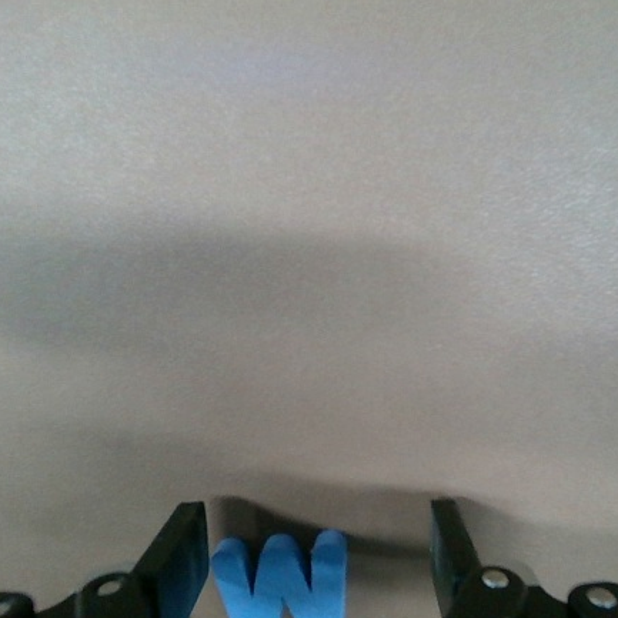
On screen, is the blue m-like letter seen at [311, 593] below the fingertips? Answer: yes
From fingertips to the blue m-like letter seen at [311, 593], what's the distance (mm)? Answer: 20mm
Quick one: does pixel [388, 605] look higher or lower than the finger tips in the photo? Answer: lower
